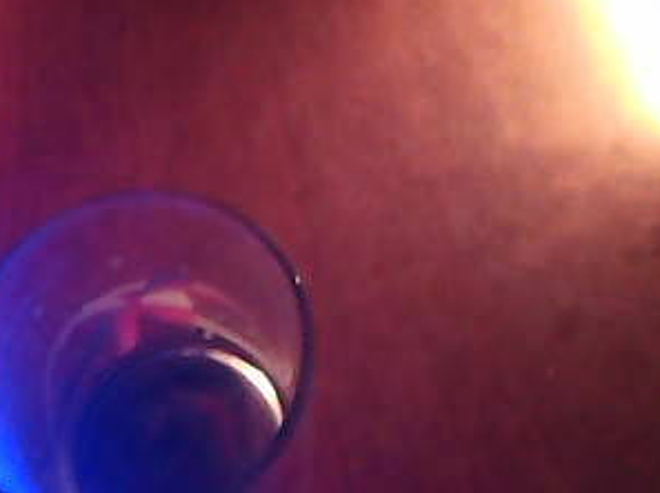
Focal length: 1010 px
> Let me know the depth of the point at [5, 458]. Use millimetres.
Around 238 millimetres
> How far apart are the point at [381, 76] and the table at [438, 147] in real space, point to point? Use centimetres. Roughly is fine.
Around 3 centimetres
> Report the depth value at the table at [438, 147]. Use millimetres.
Around 345 millimetres
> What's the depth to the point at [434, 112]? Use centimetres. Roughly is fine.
Around 35 centimetres
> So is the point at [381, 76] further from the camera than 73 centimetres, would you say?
No
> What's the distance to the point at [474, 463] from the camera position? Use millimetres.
Around 302 millimetres
